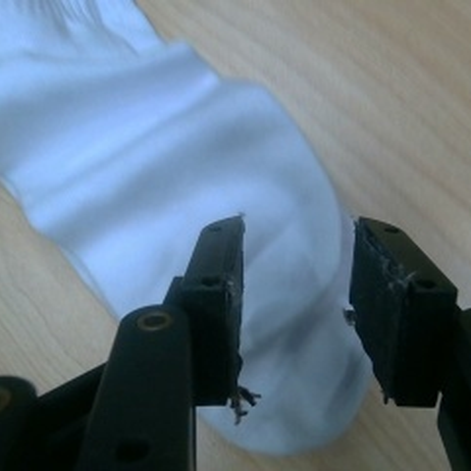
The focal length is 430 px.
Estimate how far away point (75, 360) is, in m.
0.143
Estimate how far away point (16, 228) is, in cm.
15.1
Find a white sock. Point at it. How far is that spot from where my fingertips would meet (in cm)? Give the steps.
Where the fingertips would meet: at (290, 260), depth: about 11.2 cm
White sock: at (136, 148), depth: about 15.1 cm
Ahead = object depth - fingertip depth = 15.1 - 11.2 = 3.9 cm
Right of the fingertips: about -5.1 cm
Down from the fingertips: about -3.7 cm
Distance = sqrt(ahead^2 + right^2 + down^2) = sqrt(3.9^2 + (-5.1)^2 + (-3.7)^2) = 7.4 cm
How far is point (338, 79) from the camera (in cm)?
16.5
